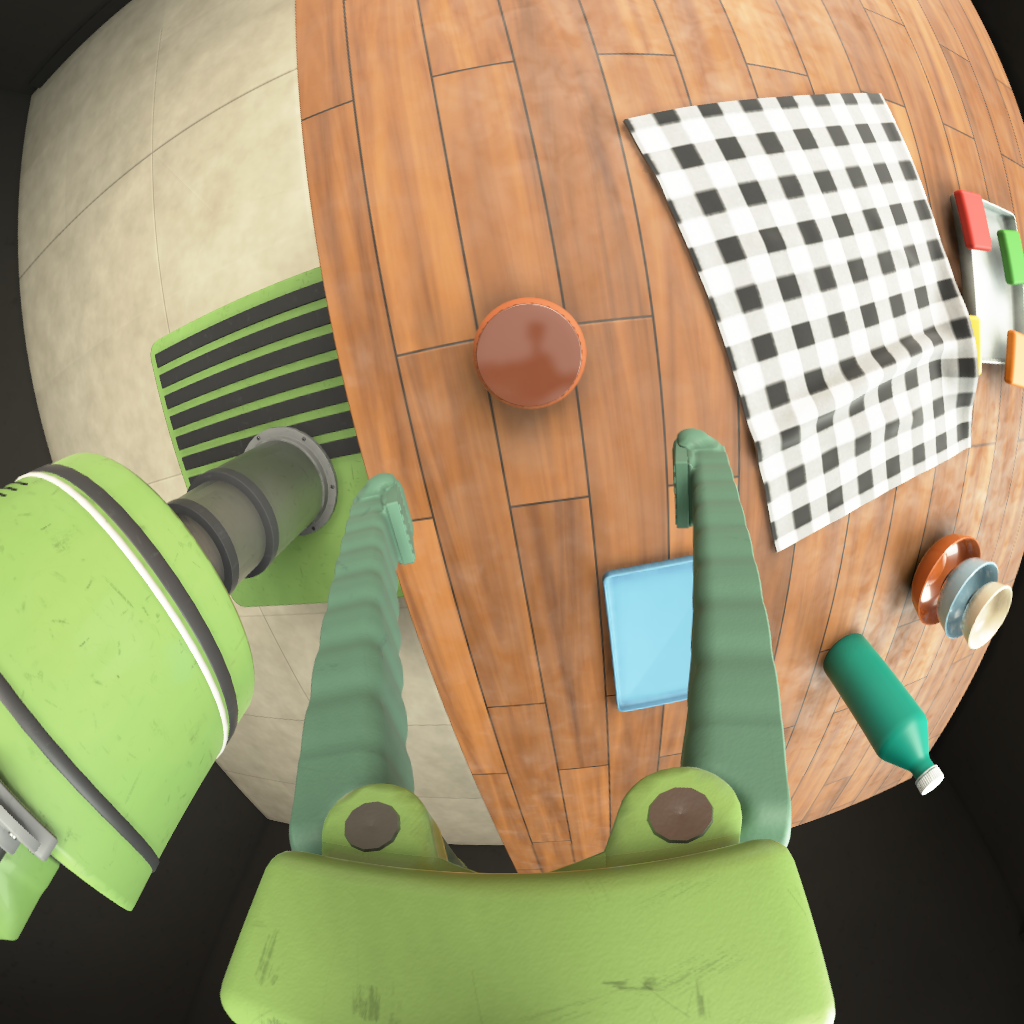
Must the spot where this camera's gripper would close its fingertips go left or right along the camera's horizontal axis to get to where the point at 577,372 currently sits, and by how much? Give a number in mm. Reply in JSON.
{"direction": "right", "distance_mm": 36}

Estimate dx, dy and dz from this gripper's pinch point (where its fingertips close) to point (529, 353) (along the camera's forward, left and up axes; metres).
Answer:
(0.091, 0.001, 0.106)

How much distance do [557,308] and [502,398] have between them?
8.9 centimetres

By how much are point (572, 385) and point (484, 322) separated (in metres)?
0.09

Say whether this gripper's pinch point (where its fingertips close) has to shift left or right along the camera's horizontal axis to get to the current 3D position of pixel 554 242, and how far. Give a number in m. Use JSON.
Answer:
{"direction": "right", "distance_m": 0.023}

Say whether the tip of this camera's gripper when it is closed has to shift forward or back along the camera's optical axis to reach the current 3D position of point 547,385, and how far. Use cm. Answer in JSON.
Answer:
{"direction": "forward", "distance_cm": 10.0}

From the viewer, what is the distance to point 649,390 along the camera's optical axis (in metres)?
0.39

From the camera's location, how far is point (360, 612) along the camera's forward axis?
0.12 metres

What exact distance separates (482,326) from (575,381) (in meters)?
0.09

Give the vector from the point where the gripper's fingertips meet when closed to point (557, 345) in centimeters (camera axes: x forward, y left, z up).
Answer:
(8.7, -2.0, 11.2)

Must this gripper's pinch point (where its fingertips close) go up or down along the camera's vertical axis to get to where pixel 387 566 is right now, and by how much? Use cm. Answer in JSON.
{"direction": "down", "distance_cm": 3.6}

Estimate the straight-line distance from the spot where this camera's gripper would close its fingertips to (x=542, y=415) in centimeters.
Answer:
18.9

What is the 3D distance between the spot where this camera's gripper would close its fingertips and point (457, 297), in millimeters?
231

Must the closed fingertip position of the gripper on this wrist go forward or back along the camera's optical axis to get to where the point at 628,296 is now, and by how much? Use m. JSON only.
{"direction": "forward", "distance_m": 0.124}

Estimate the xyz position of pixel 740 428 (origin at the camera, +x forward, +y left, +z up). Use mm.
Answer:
(397, -228, 83)

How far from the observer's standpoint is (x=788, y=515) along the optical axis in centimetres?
42.6

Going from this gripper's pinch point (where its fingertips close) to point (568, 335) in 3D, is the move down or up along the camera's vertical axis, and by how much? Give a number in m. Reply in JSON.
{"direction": "up", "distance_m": 0.119}

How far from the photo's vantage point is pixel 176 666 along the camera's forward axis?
0.798 ft

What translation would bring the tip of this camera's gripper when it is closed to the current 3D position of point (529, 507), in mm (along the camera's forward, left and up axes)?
(210, -3, -10)

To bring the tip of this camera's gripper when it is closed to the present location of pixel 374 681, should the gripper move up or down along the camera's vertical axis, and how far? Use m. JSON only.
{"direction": "down", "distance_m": 0.054}
